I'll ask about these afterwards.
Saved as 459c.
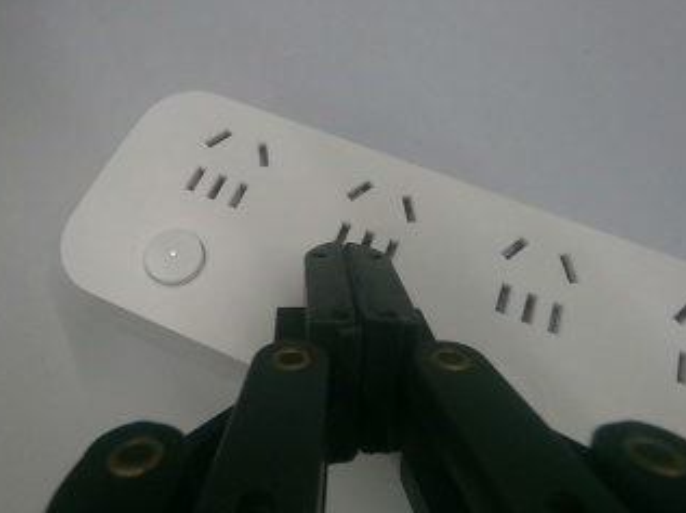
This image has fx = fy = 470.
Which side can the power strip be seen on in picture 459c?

Right

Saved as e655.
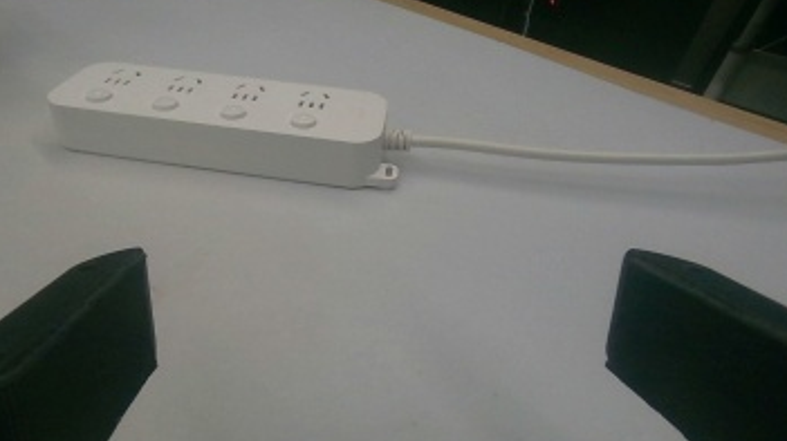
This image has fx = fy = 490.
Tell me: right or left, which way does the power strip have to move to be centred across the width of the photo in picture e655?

Right

